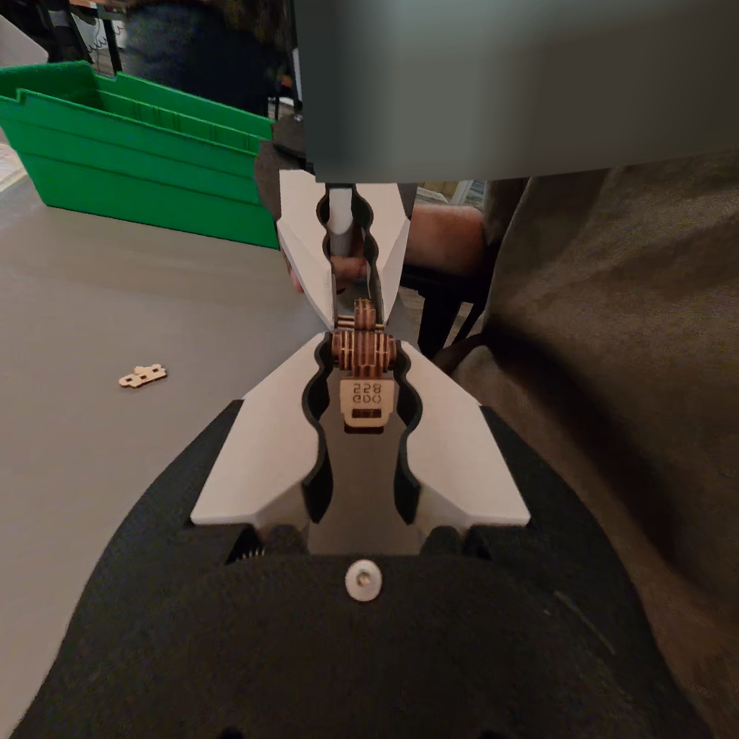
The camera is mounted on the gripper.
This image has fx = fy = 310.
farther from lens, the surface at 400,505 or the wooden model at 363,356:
The wooden model at 363,356
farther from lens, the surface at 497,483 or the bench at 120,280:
The bench at 120,280
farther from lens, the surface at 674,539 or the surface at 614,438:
The surface at 614,438
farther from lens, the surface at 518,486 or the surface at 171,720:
The surface at 518,486
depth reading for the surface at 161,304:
272 millimetres
